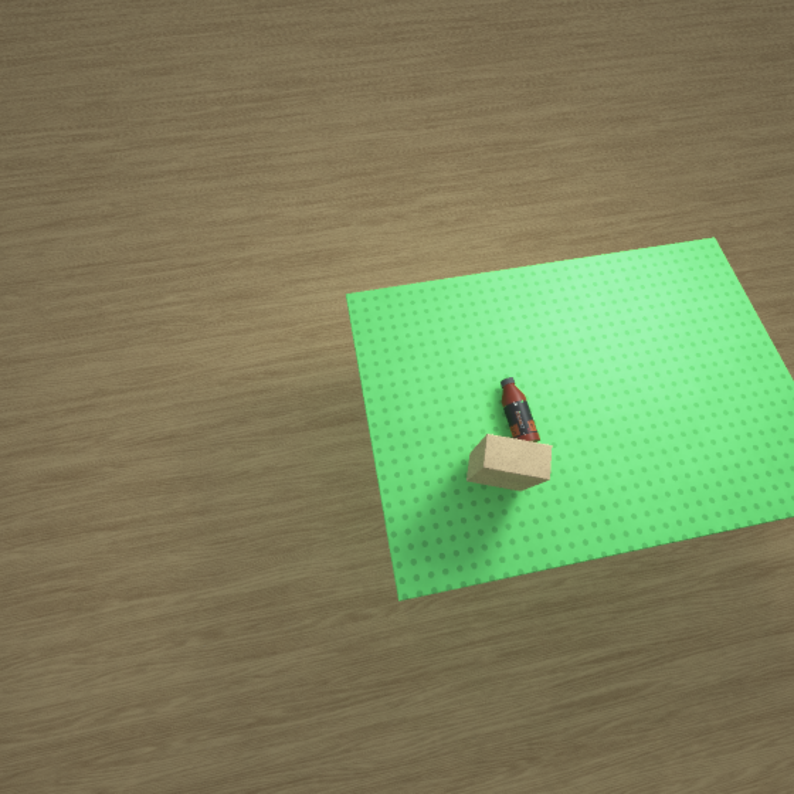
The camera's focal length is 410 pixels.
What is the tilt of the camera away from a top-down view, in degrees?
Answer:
20°.
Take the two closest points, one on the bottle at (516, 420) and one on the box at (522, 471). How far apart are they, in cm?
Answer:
2.6cm.
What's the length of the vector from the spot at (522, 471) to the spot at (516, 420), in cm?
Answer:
17.4cm.
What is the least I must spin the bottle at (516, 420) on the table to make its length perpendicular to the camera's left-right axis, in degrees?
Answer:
15°.
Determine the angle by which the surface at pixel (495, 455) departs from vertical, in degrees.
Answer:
90°.
